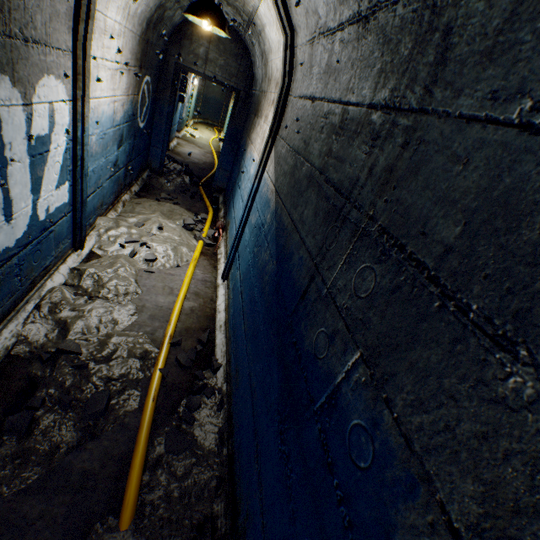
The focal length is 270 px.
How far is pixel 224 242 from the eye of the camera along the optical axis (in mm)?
4316

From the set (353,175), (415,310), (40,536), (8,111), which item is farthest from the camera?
(8,111)

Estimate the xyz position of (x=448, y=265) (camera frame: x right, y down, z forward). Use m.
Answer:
(0.42, -0.01, 0.64)

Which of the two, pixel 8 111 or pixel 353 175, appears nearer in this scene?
pixel 353 175

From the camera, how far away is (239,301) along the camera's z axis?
256 cm

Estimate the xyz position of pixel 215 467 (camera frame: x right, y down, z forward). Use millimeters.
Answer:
(-353, 1278, 1752)

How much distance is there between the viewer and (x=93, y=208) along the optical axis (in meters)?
3.23

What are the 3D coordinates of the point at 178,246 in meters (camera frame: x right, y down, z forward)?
(-1.28, -0.32, 3.78)

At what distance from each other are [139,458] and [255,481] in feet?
2.67

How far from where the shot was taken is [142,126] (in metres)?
4.60

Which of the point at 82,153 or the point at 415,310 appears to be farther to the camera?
the point at 82,153

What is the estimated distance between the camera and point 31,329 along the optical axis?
83.8 inches

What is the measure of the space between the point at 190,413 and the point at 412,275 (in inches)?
77.8

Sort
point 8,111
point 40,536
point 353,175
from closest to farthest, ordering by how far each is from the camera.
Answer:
1. point 353,175
2. point 40,536
3. point 8,111

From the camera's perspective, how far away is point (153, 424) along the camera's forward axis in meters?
1.94

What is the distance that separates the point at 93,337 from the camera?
7.48ft

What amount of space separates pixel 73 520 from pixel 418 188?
224 cm

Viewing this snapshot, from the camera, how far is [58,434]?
1.66 metres

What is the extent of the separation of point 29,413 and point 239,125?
18.5ft

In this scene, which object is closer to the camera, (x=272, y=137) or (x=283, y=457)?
(x=283, y=457)

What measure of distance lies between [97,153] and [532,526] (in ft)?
12.6

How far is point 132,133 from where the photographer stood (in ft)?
13.6

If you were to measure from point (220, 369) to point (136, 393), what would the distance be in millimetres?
678
